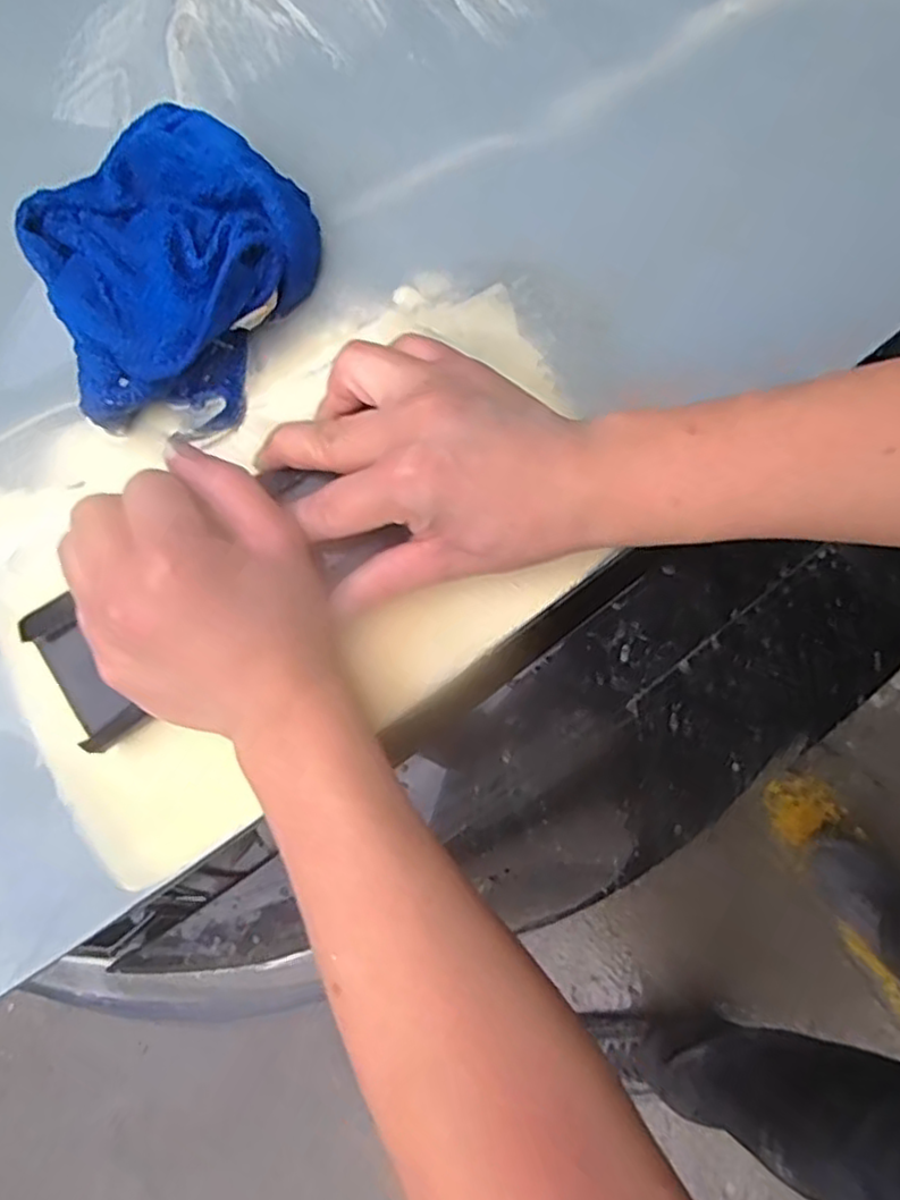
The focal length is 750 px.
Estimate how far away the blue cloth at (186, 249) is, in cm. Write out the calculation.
Edge pixels: (192, 108), (192, 434)
True span ≈ 15.7 cm
Span in the image = 434 − 108 = 326 px
Distance from the camera = focal length × true span ÷ span in the image = 750 × 15.7 ÷ 326 = 36.1 cm
